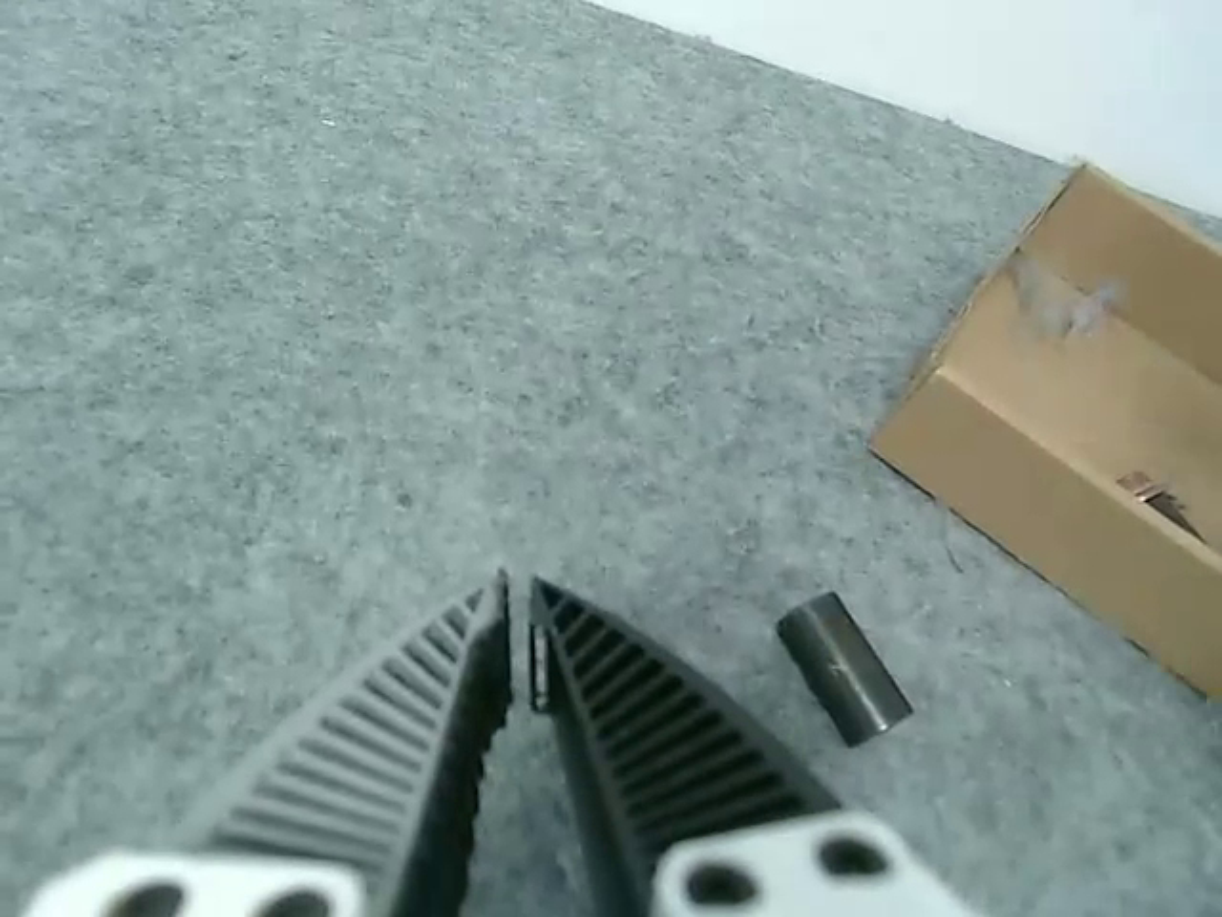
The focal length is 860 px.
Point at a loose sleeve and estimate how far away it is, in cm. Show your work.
Position in the image: (841, 665)
Endpoints: (812, 688), (872, 648)
Size in the image = √((872 - 812)² + (688 - 648)²) = 72 px
Real size ≈ 1.6 cm
Depth = focal length × real size / size in the image = 860 × 1.6 / 72 = 19.1 cm
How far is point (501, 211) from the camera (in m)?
0.24
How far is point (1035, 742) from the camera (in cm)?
21.8
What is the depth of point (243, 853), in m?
0.07
